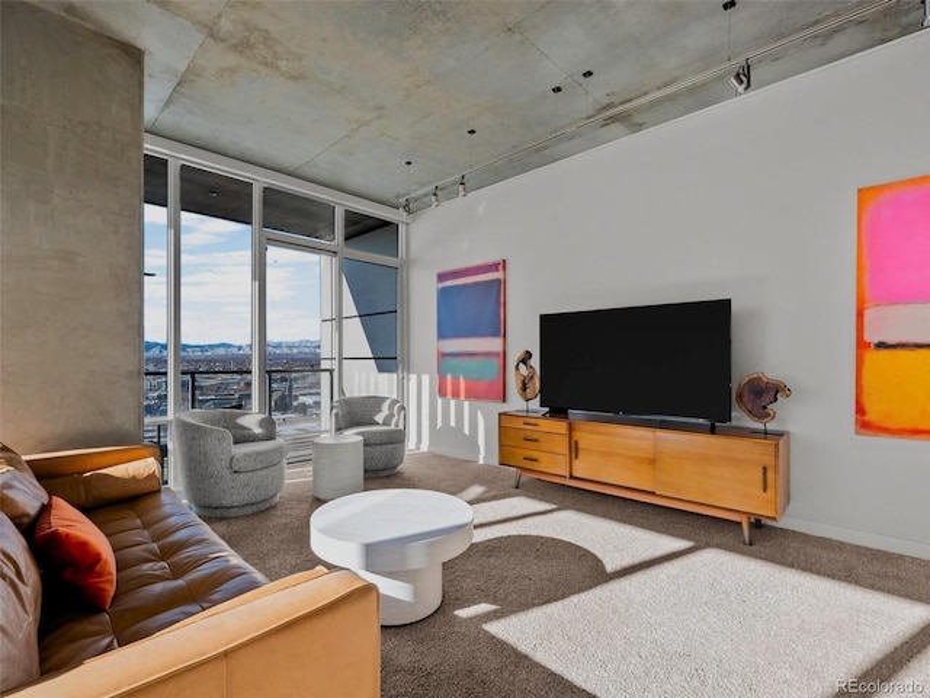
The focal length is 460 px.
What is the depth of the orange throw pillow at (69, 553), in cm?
141.7
